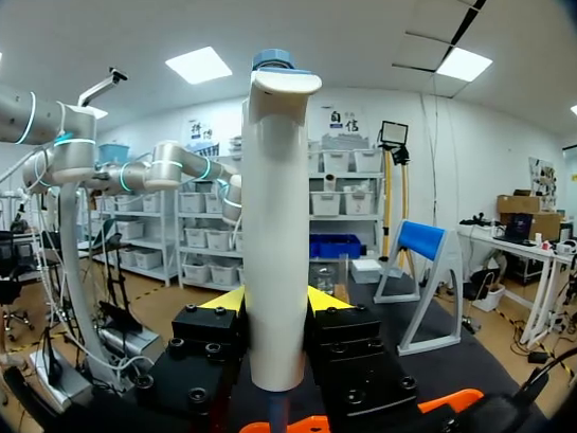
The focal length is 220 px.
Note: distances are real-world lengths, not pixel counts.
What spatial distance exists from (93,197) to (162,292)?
2.313 metres

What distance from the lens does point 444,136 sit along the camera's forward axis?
238.8 centimetres

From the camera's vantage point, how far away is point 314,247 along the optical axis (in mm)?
2170

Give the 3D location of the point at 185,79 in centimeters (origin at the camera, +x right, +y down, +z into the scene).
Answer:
(-124.3, -166.8, 215.2)

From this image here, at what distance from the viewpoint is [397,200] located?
2.498m

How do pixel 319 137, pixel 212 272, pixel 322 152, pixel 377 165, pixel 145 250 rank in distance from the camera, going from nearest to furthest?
pixel 377 165, pixel 322 152, pixel 212 272, pixel 319 137, pixel 145 250

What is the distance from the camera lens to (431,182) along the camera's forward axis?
2443mm

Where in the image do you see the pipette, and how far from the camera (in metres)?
(277, 236), 0.079 metres

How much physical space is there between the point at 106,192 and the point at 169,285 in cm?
219.5

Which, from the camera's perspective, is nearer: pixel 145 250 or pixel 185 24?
pixel 185 24

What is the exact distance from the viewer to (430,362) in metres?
0.313

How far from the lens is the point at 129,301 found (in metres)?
1.902

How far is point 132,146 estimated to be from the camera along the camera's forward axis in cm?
318.9

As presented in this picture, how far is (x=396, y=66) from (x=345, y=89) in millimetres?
818

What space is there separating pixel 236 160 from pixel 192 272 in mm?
1411

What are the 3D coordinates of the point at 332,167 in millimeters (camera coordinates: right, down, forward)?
(452, -490, 2197)

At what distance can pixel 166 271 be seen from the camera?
2539 mm

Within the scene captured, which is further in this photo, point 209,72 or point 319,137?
point 319,137
